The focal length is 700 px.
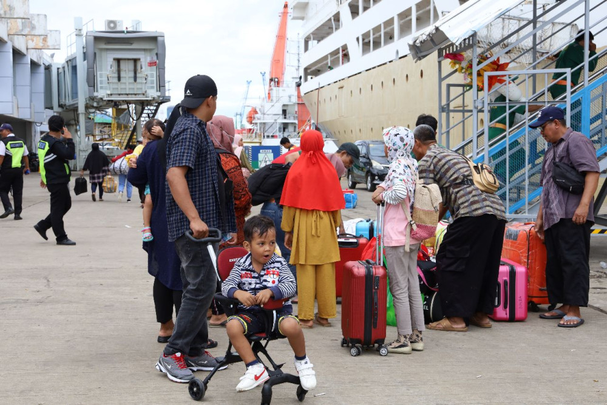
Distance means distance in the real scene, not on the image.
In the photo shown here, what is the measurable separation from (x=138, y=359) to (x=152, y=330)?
2.67ft

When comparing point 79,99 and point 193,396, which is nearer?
point 193,396

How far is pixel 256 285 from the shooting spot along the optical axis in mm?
4285

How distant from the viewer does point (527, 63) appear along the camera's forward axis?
444 inches

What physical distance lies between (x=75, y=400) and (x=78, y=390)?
0.60 feet

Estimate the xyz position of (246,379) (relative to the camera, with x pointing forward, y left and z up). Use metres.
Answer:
(4.05, 0.33, -1.02)

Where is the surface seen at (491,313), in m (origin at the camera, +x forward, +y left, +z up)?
(5.95, -1.59, -0.94)

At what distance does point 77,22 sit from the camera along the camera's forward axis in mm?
37406

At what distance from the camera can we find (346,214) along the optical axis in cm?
1529

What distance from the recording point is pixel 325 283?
6.01 meters

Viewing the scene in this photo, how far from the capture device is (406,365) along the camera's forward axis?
4.89 metres

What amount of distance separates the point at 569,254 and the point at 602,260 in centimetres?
377

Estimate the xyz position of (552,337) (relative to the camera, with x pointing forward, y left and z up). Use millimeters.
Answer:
(5672, -2005, -1092)

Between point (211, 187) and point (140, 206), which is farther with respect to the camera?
point (140, 206)

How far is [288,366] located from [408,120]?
24.4 meters

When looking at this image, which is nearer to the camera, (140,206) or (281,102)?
(140,206)

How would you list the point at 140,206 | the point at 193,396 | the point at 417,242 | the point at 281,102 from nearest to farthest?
the point at 193,396
the point at 417,242
the point at 140,206
the point at 281,102

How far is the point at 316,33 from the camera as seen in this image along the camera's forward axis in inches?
1940

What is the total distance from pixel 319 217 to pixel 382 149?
713 inches

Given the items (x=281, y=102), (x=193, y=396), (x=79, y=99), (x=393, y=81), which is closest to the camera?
(x=193, y=396)

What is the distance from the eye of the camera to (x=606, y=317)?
251 inches

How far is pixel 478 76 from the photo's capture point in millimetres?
9547

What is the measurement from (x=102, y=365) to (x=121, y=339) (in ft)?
2.31
